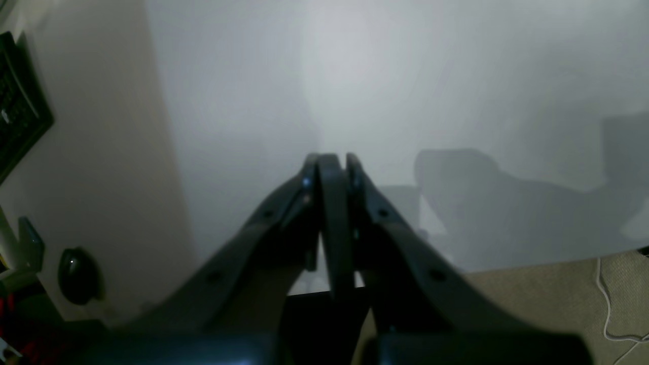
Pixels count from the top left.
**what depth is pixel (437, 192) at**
17.1 cm

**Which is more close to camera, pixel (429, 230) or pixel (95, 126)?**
Pixel (429, 230)

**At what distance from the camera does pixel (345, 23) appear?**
16.1 cm

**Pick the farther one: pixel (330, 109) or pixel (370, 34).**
Pixel (330, 109)

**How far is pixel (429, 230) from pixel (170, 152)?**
24.2 cm

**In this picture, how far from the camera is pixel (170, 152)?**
26.5 cm

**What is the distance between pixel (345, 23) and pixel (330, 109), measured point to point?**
5.1 cm

